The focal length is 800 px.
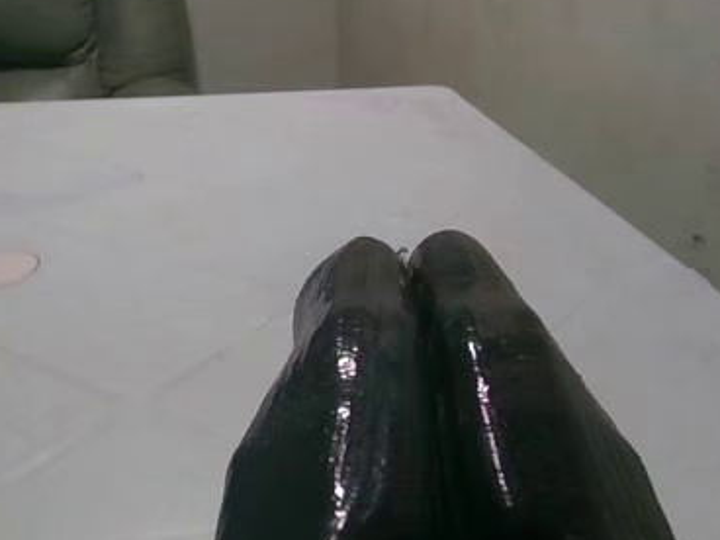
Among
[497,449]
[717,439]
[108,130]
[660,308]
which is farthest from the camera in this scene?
[108,130]

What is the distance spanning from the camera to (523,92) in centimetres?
92.9

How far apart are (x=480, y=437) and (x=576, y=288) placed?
388 mm

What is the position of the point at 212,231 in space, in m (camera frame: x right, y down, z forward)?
(-0.094, -0.025, 0.505)

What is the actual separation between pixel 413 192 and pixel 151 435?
1.010 feet

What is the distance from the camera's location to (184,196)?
567 mm

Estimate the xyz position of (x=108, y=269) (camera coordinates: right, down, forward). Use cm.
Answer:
(-14.5, -0.1, 45.7)

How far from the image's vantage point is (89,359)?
0.373m

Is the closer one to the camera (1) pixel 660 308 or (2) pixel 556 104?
(1) pixel 660 308

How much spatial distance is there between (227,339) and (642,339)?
20.0 centimetres

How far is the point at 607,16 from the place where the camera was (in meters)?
0.774

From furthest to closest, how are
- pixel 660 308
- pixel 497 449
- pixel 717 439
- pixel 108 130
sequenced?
pixel 108 130 > pixel 660 308 > pixel 717 439 > pixel 497 449

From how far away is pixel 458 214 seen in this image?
0.538 metres

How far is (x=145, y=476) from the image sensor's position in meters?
0.302

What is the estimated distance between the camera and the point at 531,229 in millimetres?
516

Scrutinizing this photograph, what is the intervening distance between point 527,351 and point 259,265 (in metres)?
0.400

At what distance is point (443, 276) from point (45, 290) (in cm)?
38.9

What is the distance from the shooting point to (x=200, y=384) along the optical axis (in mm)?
356

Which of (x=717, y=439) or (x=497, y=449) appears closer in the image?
(x=497, y=449)

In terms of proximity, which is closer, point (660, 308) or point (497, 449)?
point (497, 449)

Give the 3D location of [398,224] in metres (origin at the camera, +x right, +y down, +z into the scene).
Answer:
(0.024, -0.030, 0.521)

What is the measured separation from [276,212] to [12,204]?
18.6 centimetres

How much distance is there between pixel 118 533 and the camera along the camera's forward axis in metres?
0.276
